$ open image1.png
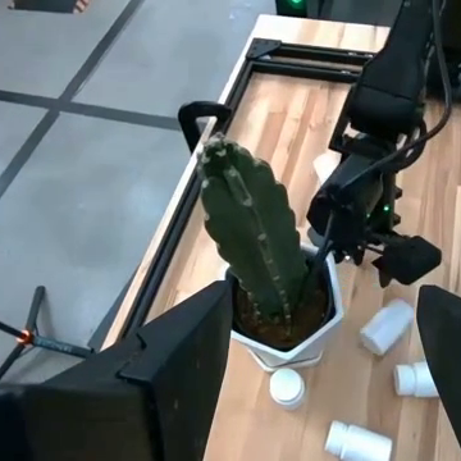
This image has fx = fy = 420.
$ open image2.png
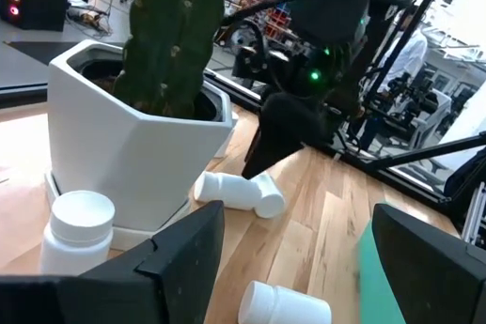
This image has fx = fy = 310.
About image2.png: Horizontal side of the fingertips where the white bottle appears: left
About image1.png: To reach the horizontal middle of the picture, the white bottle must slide left.
